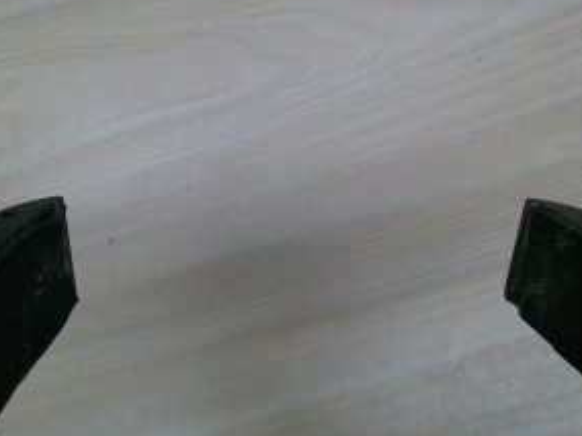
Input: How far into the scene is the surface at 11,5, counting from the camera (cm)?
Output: 17.9 cm
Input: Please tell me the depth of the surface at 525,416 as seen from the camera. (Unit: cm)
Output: 16.3 cm
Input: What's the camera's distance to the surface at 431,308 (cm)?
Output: 16.8 cm
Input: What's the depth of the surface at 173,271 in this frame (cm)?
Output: 16.4 cm
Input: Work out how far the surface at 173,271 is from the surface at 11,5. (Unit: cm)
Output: 13.5 cm
